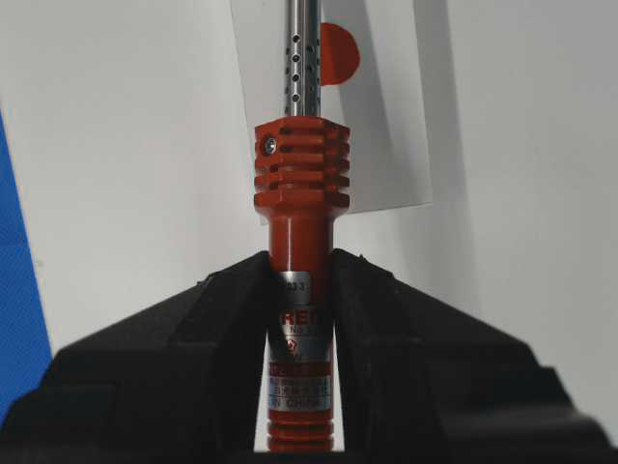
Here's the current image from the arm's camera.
### dist the soldering iron near (300, 159) to the surface at (50, 212)? Report lengths in centimeters.
10.9cm

### what is distance of the soldering iron near (300, 159) to the camera
Report lengths in centimeters.
15.2cm

### Which one is less deep in the scene, the surface at (50, 212) or the surface at (376, 46)?
the surface at (376, 46)

### Depth estimate for the surface at (14, 266), please. Report lengths in centimeters.
22.7cm

